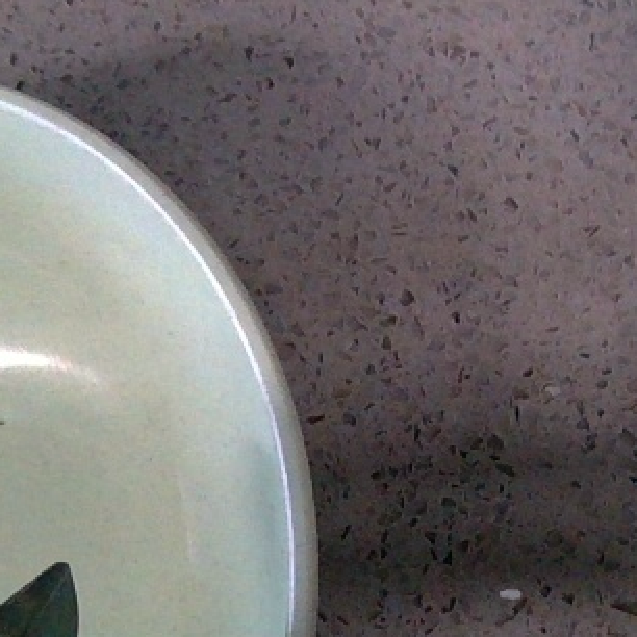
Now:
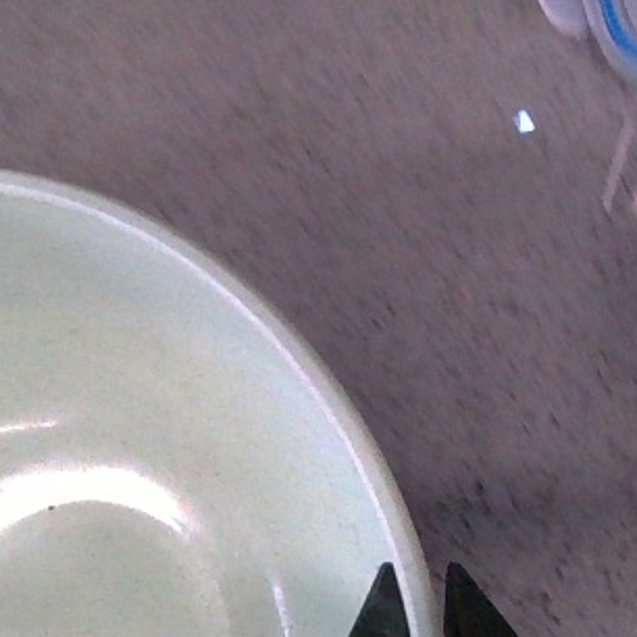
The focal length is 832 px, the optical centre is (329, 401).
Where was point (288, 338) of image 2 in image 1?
moved
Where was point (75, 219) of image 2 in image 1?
moved
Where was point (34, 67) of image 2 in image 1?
out of view
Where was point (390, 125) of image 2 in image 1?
out of view
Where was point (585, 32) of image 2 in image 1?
out of view
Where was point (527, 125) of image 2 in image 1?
out of view
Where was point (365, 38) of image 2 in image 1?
out of view
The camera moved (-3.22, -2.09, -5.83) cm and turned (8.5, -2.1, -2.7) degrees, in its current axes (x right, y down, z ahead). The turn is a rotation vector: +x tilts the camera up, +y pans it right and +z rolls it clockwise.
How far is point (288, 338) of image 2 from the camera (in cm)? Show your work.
In image 1: it moved, so can't triangulate
Depth by eye ~ 8.8 cm
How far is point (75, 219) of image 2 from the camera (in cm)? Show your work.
In image 1: it moved, so can't triangulate
Depth by eye ~ 9.4 cm
